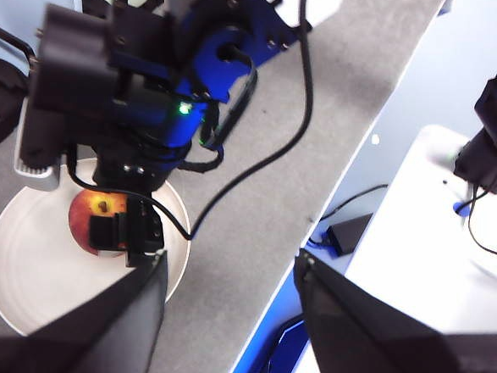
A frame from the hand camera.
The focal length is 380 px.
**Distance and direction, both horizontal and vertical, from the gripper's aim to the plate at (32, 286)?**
Left 20.2 centimetres and down 16.2 centimetres

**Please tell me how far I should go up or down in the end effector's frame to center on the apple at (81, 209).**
Down 6.8 centimetres

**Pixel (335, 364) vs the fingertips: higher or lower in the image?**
Lower

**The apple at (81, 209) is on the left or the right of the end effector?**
Left

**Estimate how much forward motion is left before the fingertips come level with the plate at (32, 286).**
21.6 centimetres

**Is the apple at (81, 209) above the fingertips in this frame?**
Yes

